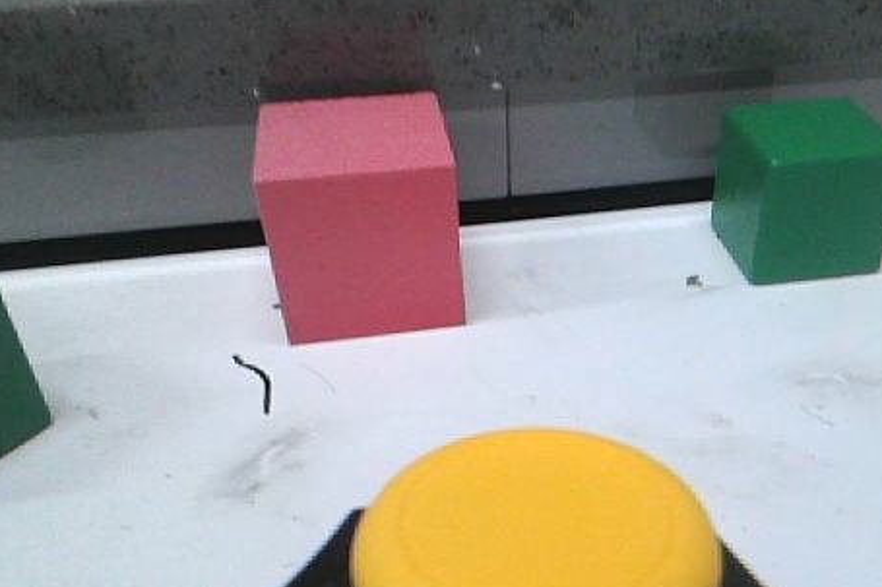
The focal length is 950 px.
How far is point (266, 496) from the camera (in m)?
0.258
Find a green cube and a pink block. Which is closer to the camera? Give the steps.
Green cube: at (807, 173), depth ~ 31.5 cm
Pink block: at (355, 173), depth ~ 28.1 cm
Depths: 28.1 < 31.5
Answer: pink block
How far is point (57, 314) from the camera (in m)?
0.329
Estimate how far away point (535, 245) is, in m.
0.365
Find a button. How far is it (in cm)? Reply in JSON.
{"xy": [535, 564], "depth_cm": 9.3}
